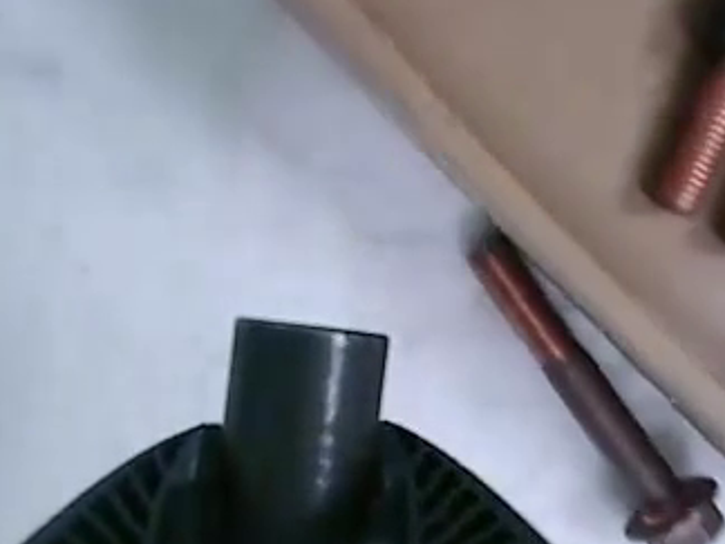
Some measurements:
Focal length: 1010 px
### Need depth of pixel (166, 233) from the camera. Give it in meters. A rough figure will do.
0.20 meters

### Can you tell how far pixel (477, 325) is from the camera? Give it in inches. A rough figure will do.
8 inches

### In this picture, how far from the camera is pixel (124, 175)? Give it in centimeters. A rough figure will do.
20 centimeters

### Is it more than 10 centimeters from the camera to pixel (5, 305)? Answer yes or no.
yes

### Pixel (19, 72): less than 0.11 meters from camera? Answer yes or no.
no

